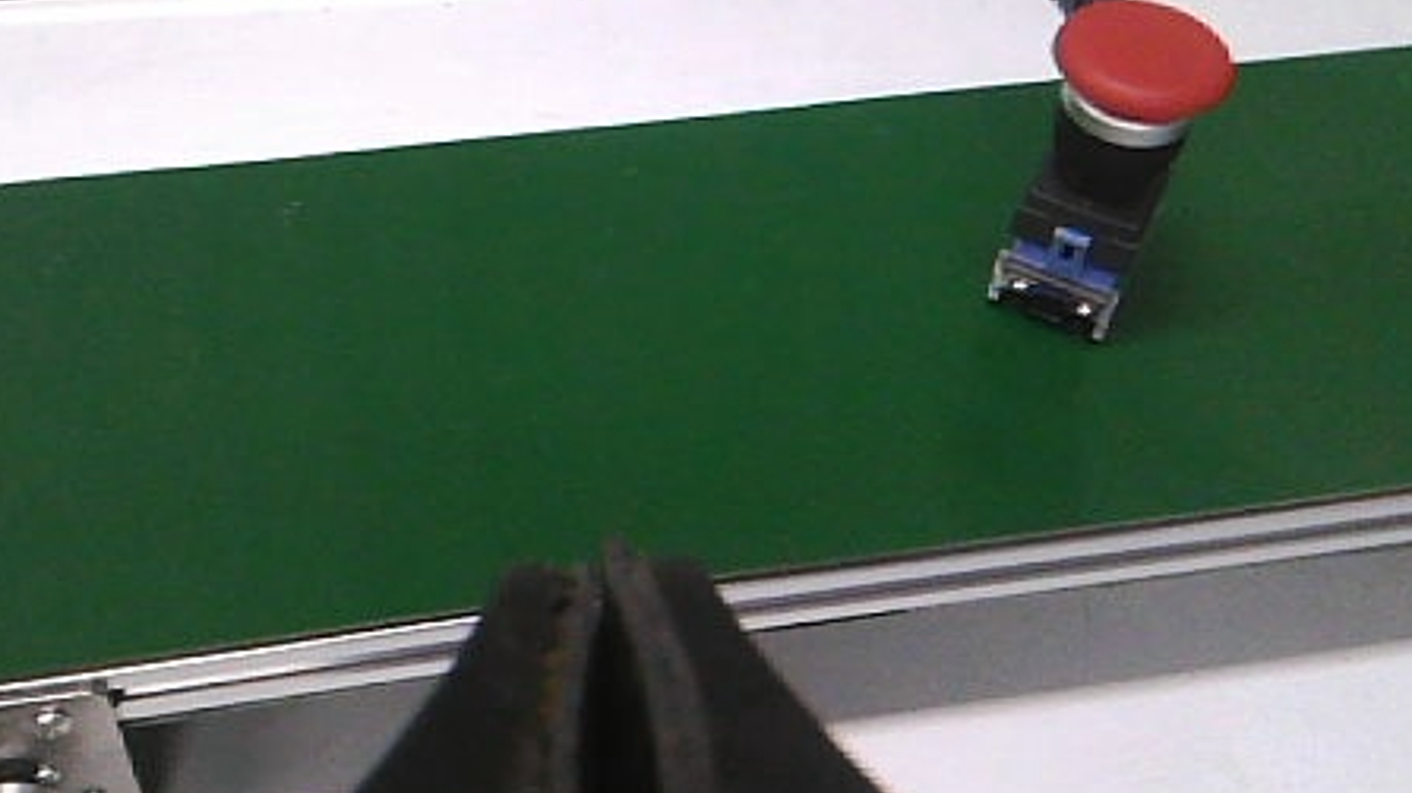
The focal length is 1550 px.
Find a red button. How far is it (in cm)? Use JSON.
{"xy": [1138, 61], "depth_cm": 31.9}
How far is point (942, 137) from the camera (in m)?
0.42
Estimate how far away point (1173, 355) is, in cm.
37.4
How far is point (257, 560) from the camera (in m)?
0.33
